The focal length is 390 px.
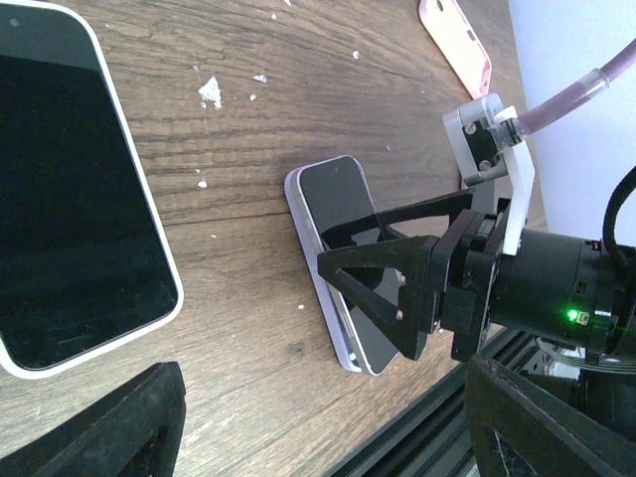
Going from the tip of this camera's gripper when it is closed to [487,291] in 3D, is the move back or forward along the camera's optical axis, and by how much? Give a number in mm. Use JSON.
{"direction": "forward", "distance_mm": 85}

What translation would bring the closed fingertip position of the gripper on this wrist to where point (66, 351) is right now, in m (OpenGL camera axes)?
(-0.106, -0.010, -0.063)

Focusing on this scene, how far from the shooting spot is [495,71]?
57.3 cm

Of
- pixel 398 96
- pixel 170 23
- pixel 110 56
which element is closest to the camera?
pixel 110 56

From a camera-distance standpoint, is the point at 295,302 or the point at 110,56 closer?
the point at 110,56

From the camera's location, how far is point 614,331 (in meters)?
0.178

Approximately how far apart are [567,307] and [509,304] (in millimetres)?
26

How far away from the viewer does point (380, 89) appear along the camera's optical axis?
35.9 cm

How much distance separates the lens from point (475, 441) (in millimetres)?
88

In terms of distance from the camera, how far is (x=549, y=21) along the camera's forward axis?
2.177 ft

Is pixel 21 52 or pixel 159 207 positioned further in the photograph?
pixel 159 207

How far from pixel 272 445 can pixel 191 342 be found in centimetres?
8.5

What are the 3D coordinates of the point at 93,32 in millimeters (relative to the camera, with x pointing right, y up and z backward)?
(-113, 104, -190)

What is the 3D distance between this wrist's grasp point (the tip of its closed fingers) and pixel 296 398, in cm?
17.1

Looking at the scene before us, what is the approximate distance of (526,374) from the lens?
0.484 metres

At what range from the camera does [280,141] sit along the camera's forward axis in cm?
26.7

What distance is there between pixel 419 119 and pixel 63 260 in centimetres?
34.7

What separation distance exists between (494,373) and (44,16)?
0.717ft

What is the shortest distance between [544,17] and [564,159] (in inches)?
9.79

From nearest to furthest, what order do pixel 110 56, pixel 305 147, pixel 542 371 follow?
pixel 110 56 → pixel 305 147 → pixel 542 371

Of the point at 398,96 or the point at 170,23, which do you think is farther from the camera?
the point at 398,96

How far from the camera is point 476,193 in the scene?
256 millimetres

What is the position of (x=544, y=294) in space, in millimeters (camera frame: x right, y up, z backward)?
(109, -26, -190)

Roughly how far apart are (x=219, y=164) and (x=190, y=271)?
0.066m

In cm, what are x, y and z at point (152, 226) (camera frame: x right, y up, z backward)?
(-8.2, 0.8, -18.8)

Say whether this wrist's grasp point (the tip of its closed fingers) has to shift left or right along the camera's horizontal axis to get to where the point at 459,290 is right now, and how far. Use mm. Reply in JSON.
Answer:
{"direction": "right", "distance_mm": 65}

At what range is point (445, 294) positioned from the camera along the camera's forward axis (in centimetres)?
19.1
